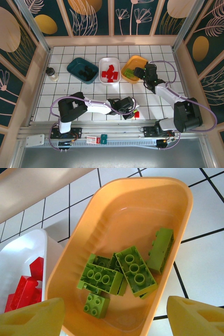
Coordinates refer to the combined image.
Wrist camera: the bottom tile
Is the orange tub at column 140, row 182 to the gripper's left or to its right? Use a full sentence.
To center on the orange tub at column 140, row 182, the arm must translate right.

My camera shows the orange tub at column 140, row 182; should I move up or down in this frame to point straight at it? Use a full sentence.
To face the orange tub at column 140, row 182 head-on, the arm should shift in its camera frame up.

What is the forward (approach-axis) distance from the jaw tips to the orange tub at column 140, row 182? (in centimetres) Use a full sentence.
Moving straight along its axis, the tool tip reaches the level of the orange tub at column 140, row 182 after 17.8 cm.

